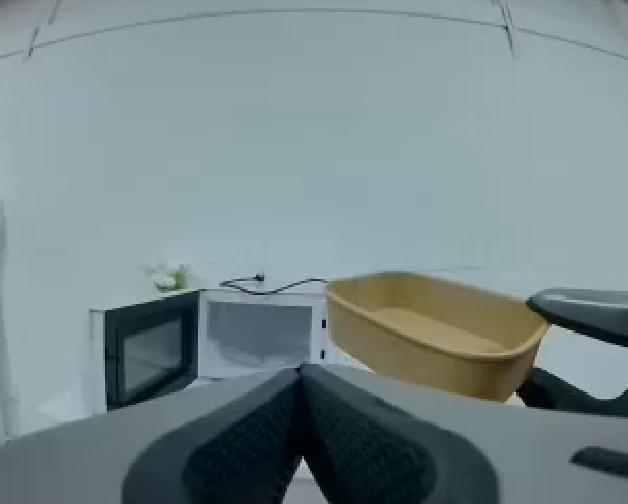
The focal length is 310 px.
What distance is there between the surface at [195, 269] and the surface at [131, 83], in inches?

I'd say 38.7 in.

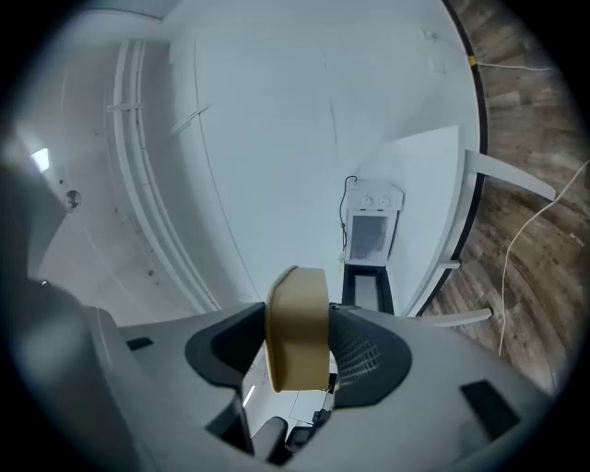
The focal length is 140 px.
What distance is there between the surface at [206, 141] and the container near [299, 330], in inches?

I'd say 64.2 in.

